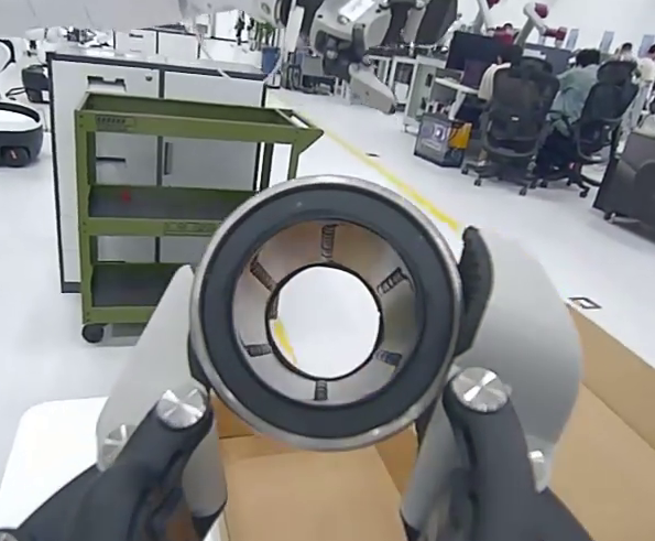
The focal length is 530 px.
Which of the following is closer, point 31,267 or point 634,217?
point 31,267

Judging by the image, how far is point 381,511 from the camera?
552 mm

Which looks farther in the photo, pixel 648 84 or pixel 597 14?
pixel 597 14

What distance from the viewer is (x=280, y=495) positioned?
558mm

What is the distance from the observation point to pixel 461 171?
3853mm

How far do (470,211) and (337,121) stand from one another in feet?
7.026

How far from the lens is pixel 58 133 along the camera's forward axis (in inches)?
65.35

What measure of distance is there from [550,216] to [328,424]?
3414mm

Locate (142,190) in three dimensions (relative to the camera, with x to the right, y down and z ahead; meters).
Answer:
(-0.624, -0.271, 1.720)

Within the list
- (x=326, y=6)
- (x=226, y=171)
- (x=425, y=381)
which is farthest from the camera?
(x=226, y=171)

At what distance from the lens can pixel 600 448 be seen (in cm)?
51.5

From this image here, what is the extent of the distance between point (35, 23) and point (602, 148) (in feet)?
12.459

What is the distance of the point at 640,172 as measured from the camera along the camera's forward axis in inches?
112.98

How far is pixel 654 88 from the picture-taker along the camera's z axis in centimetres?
330.7

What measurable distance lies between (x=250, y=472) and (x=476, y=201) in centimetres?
297.4

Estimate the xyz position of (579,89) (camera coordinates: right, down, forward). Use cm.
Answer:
(161.9, -117.7, 339.0)

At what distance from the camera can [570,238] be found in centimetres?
292.4

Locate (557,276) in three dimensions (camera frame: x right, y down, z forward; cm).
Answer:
(106.2, 2.0, 246.9)

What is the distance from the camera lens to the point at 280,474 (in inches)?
22.97

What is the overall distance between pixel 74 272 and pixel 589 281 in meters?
2.216

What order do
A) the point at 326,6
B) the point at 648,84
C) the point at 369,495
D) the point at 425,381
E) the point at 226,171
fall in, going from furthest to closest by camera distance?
the point at 648,84, the point at 226,171, the point at 369,495, the point at 326,6, the point at 425,381

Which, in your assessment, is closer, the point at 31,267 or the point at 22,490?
the point at 22,490

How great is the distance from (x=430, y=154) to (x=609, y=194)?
4.388ft
